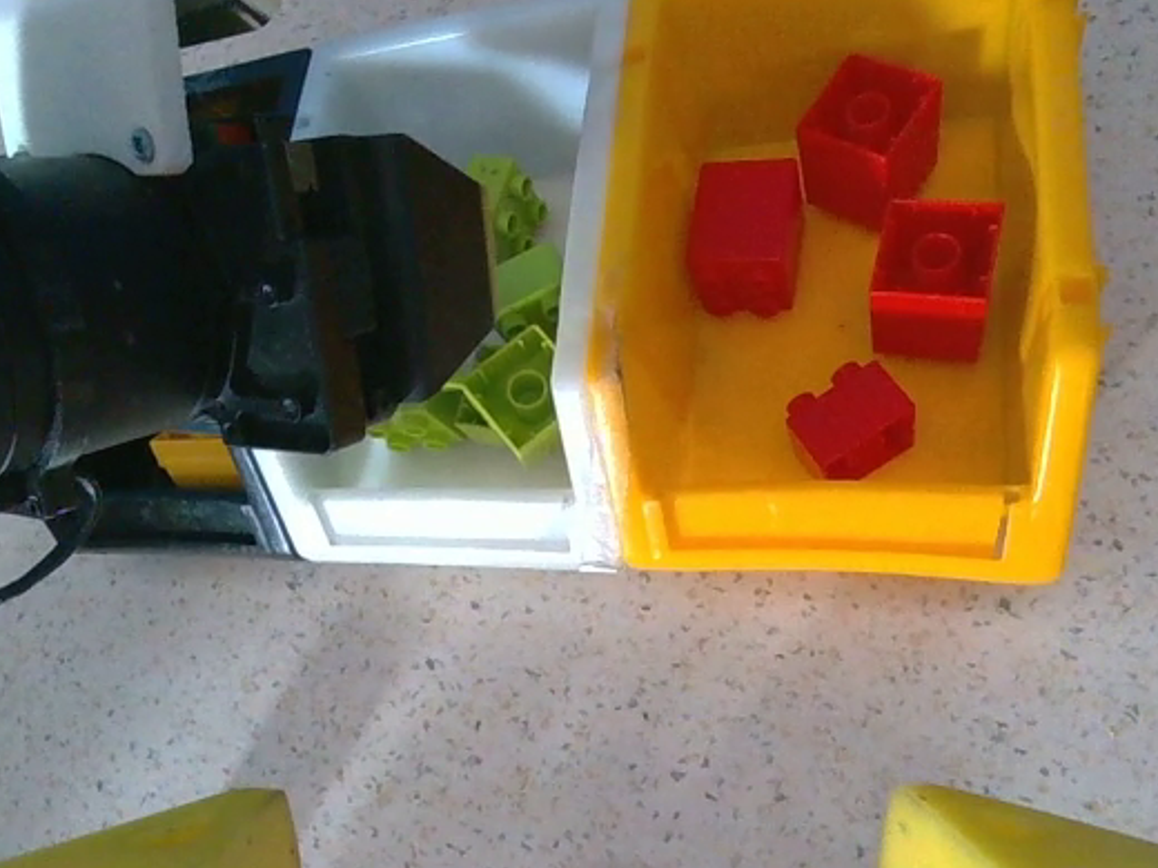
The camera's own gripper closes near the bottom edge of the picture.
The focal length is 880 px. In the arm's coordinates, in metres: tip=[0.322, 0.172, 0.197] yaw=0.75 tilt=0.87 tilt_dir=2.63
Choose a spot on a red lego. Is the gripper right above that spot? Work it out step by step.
Red lego: pixel (869, 134)
Where the gripper would land: (798, 830)
Error right in the image ≈ 0.046 m
Error up in the image ≈ 0.200 m
Image right, in the arm's axes = (cos(yaw), sin(yaw)) = (cos(0.75), sin(0.75)) = (0.732, 0.682)
Image up, in the arm's axes = (-sin(yaw), cos(yaw)) = (-0.682, 0.732)
Move = error right × image right + error up × image up = 0.046 × (0.732, 0.682) + 0.200 × (-0.682, 0.732) = (-0.103, 0.178) m
Goal = tip + move = (0.322, 0.172) + (-0.103, 0.178) = (0.219, 0.350) m
Length of the move = √((-0.103)² + 0.178²) = 0.206 m
Lined up (within 0.02 m)? 0.206 ≥ 0.02, so no
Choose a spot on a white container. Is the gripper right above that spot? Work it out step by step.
White container: pixel (517, 79)
Where the gripper would land: (798, 830)
Error right in the image ≈ -0.066 m
Error up in the image ≈ 0.249 m
Image right, in the arm's axes = (cos(yaw), sin(yaw)) = (cos(0.75), sin(0.75)) = (0.732, 0.682)
Image up, in the arm's axes = (-sin(yaw), cos(yaw)) = (-0.682, 0.732)
Move = error right × image right + error up × image up = -0.066 × (0.732, 0.682) + 0.249 × (-0.682, 0.732) = (-0.218, 0.137) m
Goal = tip + move = (0.322, 0.172) + (-0.218, 0.137) = (0.104, 0.309) m
Length of the move = √((-0.218)² + 0.137²) = 0.257 m
Lined up (within 0.02 m)? 0.257 ≥ 0.02, so no
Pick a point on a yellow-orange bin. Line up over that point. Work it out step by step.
Yellow-orange bin: pixel (731, 45)
Where the gripper would land: (798, 830)
Error right in the image ≈ 0.009 m, after correcting for the viewing angle (in raw pixels, the point is left of the landing spot)
Error up in the image ≈ 0.236 m
Image right, in the arm's axes = (cos(yaw), sin(yaw)) = (cos(0.75), sin(0.75)) = (0.732, 0.682)
Image up, in the arm's axes = (-sin(yaw), cos(yaw)) = (-0.682, 0.732)
Move = error right × image right + error up × image up = 0.009 × (0.732, 0.682) + 0.236 × (-0.682, 0.732) = (-0.154, 0.179) m
Goal = tip + move = (0.322, 0.172) + (-0.154, 0.179) = (0.168, 0.351) m
Length of the move = √((-0.154)² + 0.179²) = 0.236 m
Lined up before moving (within 0.02 m)? 0.236 ≥ 0.02, so no
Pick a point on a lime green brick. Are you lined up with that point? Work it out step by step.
Lime green brick: pixel (508, 388)
Where the gripper would land: (798, 830)
Error right in the image ≈ -0.071 m
Error up in the image ≈ 0.133 m
Image right, in the arm's axes = (cos(yaw), sin(yaw)) = (cos(0.75), sin(0.75)) = (0.732, 0.682)
Image up, in the arm's axes = (-sin(yaw), cos(yaw)) = (-0.682, 0.732)
Move = error right × image right + error up × image up = -0.071 × (0.732, 0.682) + 0.133 × (-0.682, 0.732) = (-0.143, 0.049) m
Goal = tip + move = (0.322, 0.172) + (-0.143, 0.049) = (0.179, 0.221) m
Length of the move = √((-0.143)² + 0.049²) = 0.151 m
Lined up (within 0.02 m)? 0.151 ≥ 0.02, so no
